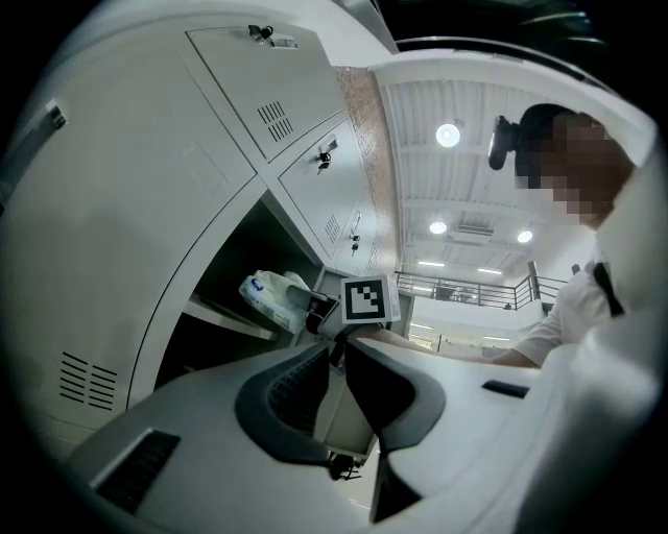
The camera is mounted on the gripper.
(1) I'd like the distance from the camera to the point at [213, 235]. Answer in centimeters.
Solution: around 17.4 cm
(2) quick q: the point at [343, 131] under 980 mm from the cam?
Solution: yes
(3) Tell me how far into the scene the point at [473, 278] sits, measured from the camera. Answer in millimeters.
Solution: around 4676 mm
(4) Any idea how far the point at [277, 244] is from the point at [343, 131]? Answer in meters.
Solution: around 0.423 m
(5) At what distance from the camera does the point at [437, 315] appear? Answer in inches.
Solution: around 163.7 in
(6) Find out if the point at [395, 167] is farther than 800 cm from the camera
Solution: no
